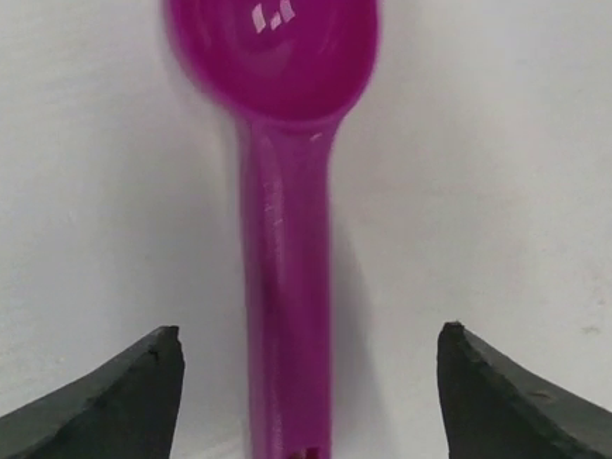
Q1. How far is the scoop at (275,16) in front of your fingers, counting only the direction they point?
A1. It's 73 mm.

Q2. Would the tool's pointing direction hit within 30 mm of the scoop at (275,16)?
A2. No

